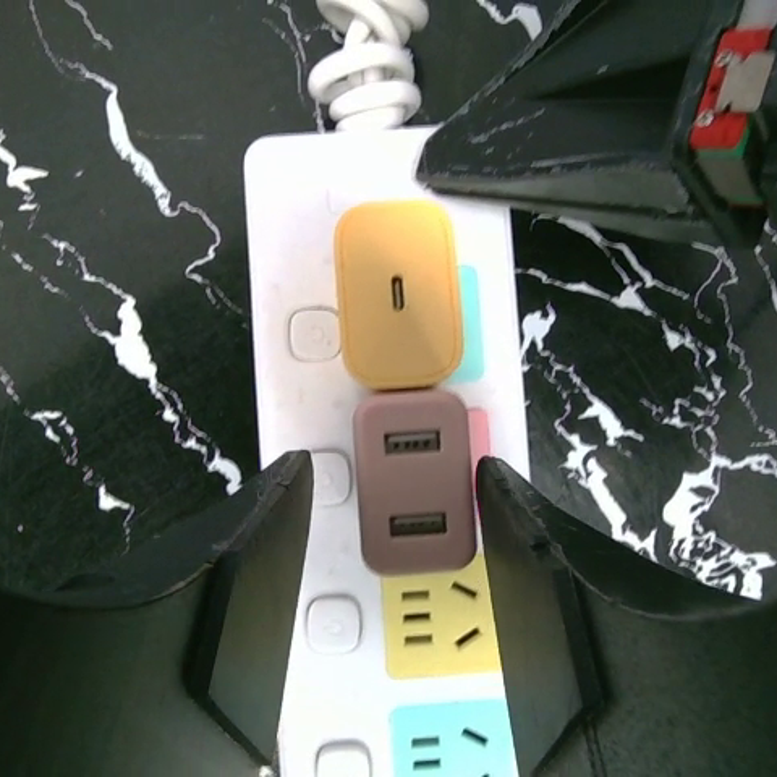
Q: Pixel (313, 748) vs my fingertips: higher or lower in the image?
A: Lower.
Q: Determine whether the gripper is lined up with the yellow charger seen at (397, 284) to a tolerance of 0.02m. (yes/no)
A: No.
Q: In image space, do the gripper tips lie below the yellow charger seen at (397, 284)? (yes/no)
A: Yes.
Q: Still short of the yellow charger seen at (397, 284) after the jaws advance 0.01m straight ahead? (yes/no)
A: Yes.
